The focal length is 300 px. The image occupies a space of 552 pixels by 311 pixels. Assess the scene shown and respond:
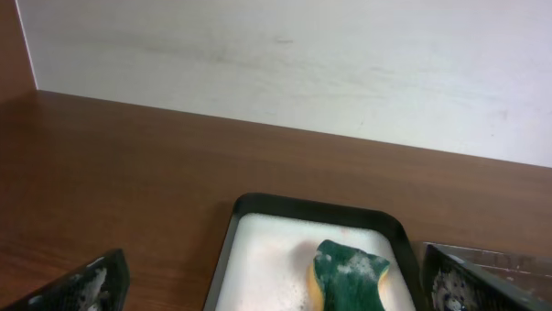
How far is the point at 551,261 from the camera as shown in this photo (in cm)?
34.7

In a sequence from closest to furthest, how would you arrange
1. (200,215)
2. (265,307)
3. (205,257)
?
(265,307), (205,257), (200,215)

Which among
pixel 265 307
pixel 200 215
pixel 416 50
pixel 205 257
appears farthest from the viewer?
pixel 416 50

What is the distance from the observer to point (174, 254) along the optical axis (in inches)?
11.92

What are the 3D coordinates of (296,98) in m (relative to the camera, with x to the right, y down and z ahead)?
(0.040, -0.114, 0.597)

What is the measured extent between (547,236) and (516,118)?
265 mm

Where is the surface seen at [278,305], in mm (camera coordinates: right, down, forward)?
(2, 132, 260)

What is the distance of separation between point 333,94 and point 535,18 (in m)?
0.355

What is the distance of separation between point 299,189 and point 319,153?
125mm

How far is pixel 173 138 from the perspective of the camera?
0.522 metres

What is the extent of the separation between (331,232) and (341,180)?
142 millimetres

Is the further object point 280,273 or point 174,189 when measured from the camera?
point 174,189

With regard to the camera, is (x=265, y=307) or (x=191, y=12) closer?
(x=265, y=307)

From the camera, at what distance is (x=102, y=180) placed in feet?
1.292

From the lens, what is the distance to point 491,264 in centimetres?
34.0

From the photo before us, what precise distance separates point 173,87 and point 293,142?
0.897 feet

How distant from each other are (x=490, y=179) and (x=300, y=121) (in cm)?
36.9

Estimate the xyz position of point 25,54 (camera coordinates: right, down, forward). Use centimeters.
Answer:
(-51.4, -20.6, 60.6)

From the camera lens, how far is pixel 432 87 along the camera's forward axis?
0.563 meters

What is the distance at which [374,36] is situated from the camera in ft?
1.742

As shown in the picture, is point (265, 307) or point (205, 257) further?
point (205, 257)

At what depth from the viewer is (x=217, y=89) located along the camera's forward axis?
23.74 inches

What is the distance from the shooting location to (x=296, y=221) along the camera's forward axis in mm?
350
